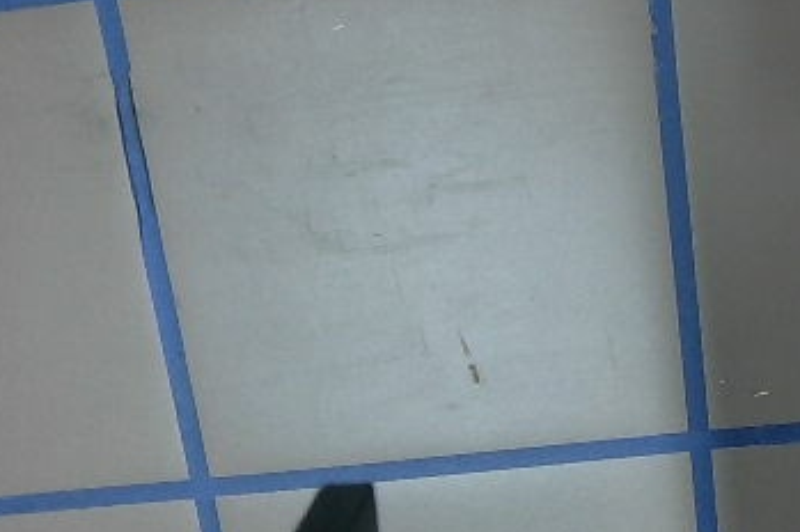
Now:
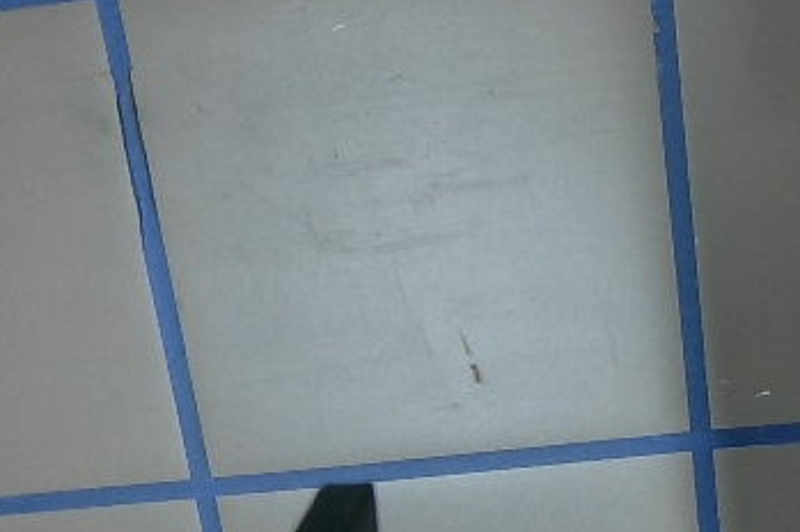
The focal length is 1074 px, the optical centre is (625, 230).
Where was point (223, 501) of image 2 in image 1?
[222, 501]
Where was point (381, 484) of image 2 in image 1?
[381, 485]
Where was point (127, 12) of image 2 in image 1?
[126, 13]
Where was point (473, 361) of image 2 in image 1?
[471, 361]
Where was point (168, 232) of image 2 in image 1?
[167, 233]
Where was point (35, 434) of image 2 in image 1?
[34, 435]
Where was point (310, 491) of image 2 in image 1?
[310, 492]
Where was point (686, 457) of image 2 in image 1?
[685, 457]
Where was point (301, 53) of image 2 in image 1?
[300, 54]
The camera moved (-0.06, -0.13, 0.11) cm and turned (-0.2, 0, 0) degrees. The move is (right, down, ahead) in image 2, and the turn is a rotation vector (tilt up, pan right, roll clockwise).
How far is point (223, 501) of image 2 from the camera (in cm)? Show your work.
Same point in image 1: (222, 501)
Lens distortion: small
Corrected for the turn = (222, 501) rotated by (0.2, 0, 0) degrees = (222, 497)
Disparity in y = 497 − 501 = -4 px, too small to triangulate
Depth ≈ 51.3 cm
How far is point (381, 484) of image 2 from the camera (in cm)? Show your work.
Same point in image 1: (381, 485)
Lens distortion: small
Corrected for the turn = (381, 485) rotated by (0.2, 0, 0) degrees = (381, 481)
Disparity in y = 481 − 484 = -3 px, too small to triangulate
Depth ≈ 51.1 cm
